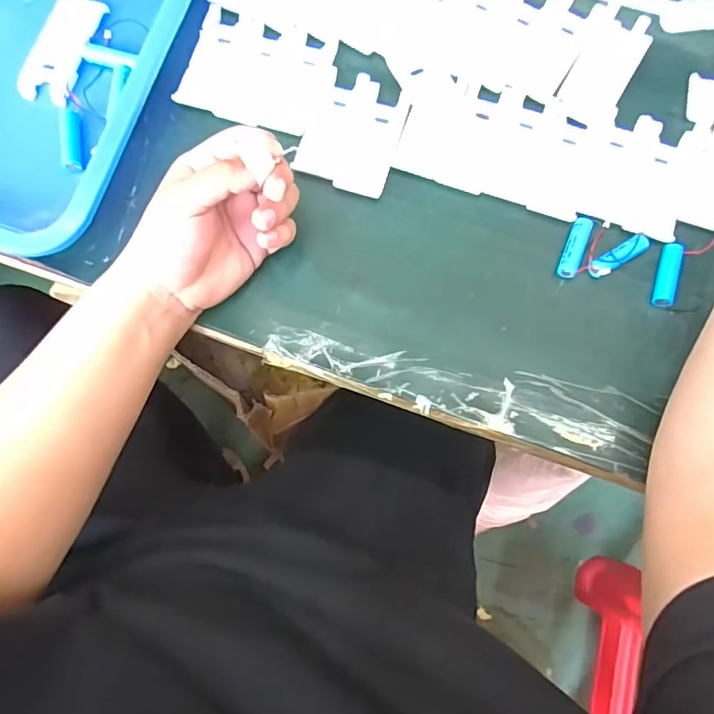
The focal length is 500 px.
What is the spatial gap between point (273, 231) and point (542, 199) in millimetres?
223

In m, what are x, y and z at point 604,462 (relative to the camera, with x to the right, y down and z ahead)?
(0.179, 0.076, 0.365)

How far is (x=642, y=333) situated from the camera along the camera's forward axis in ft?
1.28

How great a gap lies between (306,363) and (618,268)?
255mm

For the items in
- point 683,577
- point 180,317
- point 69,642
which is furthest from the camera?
point 180,317

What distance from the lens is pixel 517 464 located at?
70.8cm

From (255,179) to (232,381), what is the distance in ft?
1.80

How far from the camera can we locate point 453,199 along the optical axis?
0.41 meters

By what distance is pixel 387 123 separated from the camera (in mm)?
431

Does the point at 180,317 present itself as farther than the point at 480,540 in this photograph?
No

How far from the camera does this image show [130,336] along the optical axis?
34.6cm

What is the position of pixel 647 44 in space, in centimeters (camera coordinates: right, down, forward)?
(24.9, -26.8, 43.2)

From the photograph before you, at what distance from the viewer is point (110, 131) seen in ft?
1.26

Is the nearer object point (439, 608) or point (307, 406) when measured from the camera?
point (439, 608)

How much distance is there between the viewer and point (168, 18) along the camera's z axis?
404mm

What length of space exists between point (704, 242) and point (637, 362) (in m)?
0.11

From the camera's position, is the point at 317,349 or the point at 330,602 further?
the point at 317,349

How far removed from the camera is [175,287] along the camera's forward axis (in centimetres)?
34.6

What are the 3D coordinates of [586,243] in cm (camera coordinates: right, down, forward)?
(17.9, -8.8, 39.3)

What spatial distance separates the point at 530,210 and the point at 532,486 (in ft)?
1.40

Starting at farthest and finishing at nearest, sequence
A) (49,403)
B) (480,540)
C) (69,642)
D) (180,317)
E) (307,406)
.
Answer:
(480,540), (307,406), (180,317), (49,403), (69,642)

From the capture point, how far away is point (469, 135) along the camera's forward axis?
0.43m

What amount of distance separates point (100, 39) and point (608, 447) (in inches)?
21.06
